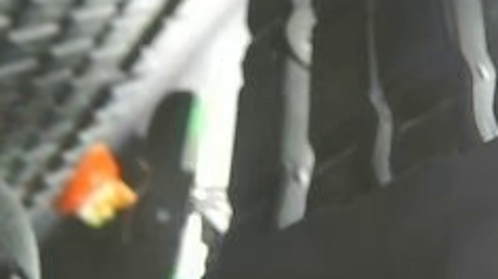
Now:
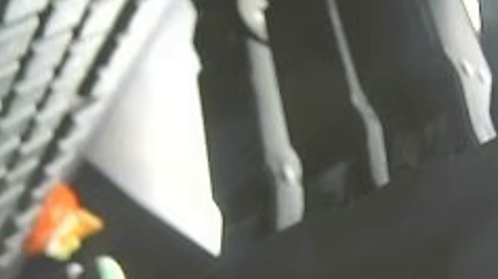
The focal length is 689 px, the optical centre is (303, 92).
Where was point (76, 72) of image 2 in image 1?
[118, 46]
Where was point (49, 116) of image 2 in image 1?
[87, 83]
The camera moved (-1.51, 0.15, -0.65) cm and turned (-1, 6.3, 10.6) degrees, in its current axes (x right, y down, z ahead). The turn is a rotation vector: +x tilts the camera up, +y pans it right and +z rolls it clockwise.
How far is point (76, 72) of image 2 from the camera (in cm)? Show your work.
Match in image 1: (118, 46)
Lens distortion: small
Corrected for the turn = (118, 46) rotated by (1, -6.3, -10.6) degrees = (27, 75)
Shift in x = 27 − 76 = -49 px
Pixels from centre = 27 − 303 = -276 px
Depth = (focal length × move right − pixels from centre × move ahead) ÷ shift = (689 × (-1.51) − (-276) × (-0.65)) ÷ (-49) = (-1040.39 − 179.4) ÷ (-49) = -1219.79 ÷ (-49) = 24.9 cm
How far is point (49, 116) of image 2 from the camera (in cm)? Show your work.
Match in image 1: (87, 83)
Lens distortion: small
Corrected for the turn = (87, 83) rotated by (1, -6.3, -10.6) degrees = (2, 119)
Shift in x = 2 − 49 = -47 px
Pixels from centre = 2 − 303 = -301 px
Depth = (focal length × move right − pixels from centre × move ahead) ÷ shift = (689 × (-1.51) − (-301) × (-0.65)) ÷ (-47) = (-1040.39 − 195.65) ÷ (-47) = -1236.04 ÷ (-47) = 26.3 cm
